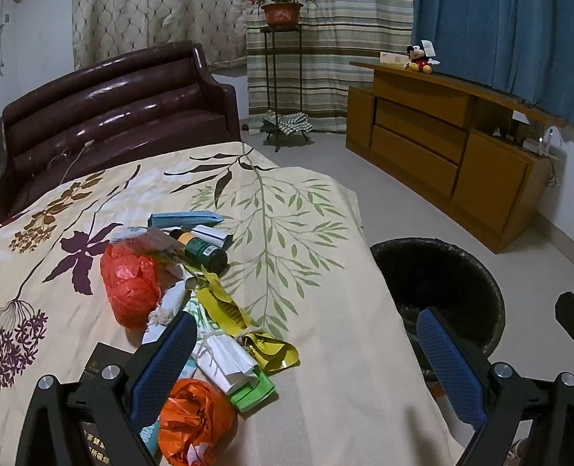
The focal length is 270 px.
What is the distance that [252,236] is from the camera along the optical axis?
0.276 m

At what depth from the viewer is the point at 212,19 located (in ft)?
5.785

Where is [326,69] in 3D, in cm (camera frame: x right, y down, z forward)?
(29.7, -132.7, 191.4)

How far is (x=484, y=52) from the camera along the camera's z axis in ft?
3.378

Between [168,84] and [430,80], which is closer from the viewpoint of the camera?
[430,80]

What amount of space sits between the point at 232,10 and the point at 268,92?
0.892m

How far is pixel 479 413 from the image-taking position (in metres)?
0.048

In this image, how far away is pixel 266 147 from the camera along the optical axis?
2.066 metres

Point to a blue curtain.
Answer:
(511, 15)

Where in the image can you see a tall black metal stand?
[275,87]

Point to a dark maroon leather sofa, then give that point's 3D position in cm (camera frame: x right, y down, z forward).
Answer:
[124, 113], at (-124.9, -90.9, 166.9)

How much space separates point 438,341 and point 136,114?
7.318 ft

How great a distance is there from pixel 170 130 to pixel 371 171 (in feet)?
4.426

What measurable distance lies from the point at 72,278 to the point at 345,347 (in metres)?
0.289

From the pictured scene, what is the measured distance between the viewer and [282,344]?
16.8 cm

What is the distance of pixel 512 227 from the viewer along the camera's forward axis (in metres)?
0.952

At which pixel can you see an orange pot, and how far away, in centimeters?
(282, 10), 140.2 centimeters

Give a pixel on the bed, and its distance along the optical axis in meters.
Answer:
[325, 384], 0.154 meters

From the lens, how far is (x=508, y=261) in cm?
96.6

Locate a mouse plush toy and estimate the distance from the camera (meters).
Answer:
(419, 58), 1.202 meters

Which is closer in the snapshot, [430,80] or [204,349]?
[204,349]

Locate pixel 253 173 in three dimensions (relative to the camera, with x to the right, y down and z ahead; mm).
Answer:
(-50, -88, 398)
